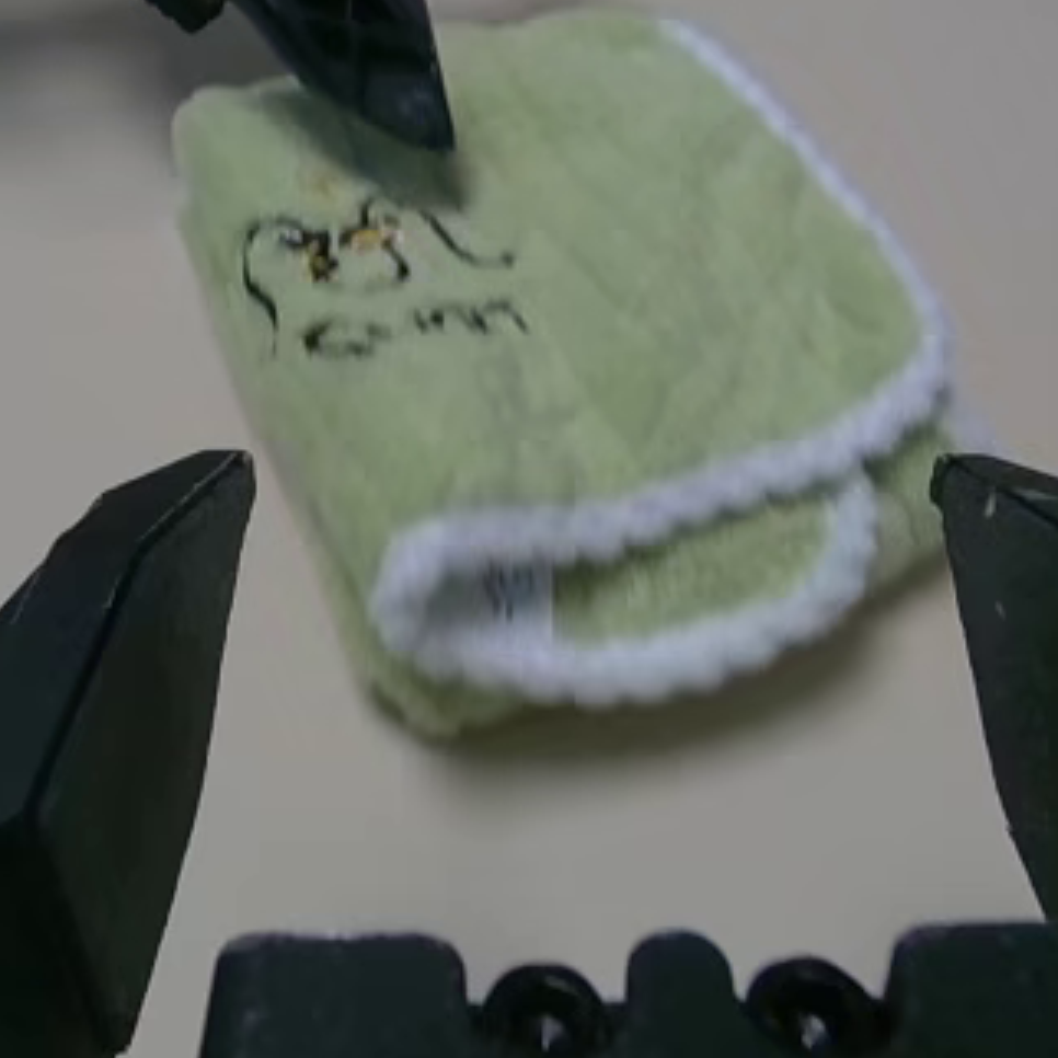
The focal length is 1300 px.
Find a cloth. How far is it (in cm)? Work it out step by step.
Pixel: (589, 379)
Edge pixels: (264, 439), (914, 274)
Apparent size = sqrt((914 - 264)^2 + (439 - 274)^2) = 671 px
Physical size: about 14.3 cm
Depth = focal length * physical size / apparent size = 1300 * 14.3 / 671 = 27.7 cm
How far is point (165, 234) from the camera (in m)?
0.31
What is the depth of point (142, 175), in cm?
32.1
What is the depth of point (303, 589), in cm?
23.8
